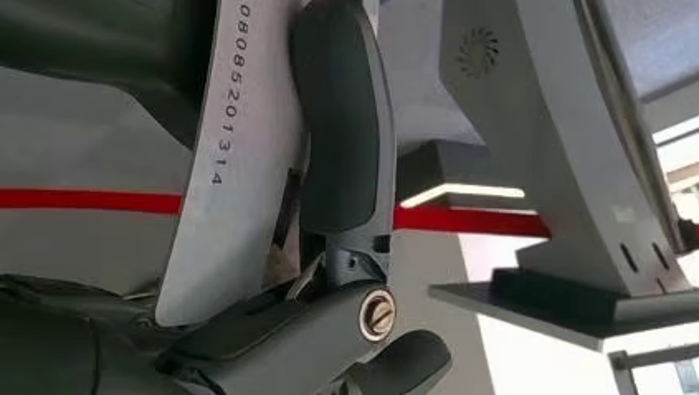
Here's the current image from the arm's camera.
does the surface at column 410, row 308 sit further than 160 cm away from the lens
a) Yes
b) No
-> a)
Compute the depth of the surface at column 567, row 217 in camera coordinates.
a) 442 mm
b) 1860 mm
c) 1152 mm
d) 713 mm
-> c)
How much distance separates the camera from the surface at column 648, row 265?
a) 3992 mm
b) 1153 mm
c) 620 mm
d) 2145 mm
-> b)
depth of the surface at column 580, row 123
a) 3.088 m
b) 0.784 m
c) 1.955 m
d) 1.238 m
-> d)
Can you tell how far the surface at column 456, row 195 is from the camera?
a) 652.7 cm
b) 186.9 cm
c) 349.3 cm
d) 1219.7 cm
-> c)
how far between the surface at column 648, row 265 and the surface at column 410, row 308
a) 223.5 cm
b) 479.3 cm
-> a)
